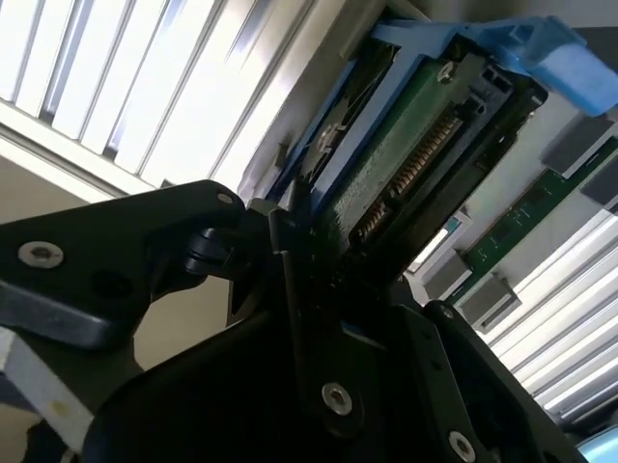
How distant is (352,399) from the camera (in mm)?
70

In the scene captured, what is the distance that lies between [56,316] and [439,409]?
0.070m

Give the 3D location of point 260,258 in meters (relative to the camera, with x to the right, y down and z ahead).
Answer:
(-0.014, 0.008, 0.111)

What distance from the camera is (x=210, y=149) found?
239 mm

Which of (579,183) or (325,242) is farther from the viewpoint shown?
(579,183)

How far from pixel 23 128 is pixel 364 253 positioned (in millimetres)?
242

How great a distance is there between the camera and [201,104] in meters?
0.226

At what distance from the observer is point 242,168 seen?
0.244 metres

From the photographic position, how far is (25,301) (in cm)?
6.1

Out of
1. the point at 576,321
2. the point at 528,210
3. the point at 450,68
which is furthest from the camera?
the point at 576,321

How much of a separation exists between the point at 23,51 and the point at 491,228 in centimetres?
30.1

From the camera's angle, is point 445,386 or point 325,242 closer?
point 445,386

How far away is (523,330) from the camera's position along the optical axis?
0.303 meters

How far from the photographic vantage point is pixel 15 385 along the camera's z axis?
6.5 centimetres

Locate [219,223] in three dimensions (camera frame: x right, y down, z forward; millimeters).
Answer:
(-24, -2, 105)

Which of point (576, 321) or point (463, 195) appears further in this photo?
point (576, 321)

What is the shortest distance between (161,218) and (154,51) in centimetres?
16.3

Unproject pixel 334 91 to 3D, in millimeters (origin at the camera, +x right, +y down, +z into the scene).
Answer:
(15, -74, 203)

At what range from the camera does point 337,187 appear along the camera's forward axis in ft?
0.445

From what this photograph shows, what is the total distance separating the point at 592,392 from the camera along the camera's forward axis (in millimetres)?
336

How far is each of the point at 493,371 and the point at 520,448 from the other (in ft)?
0.062

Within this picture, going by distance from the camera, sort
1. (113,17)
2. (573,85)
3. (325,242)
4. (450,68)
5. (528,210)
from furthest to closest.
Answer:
(528,210), (113,17), (325,242), (450,68), (573,85)

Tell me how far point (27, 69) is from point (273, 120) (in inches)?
5.74
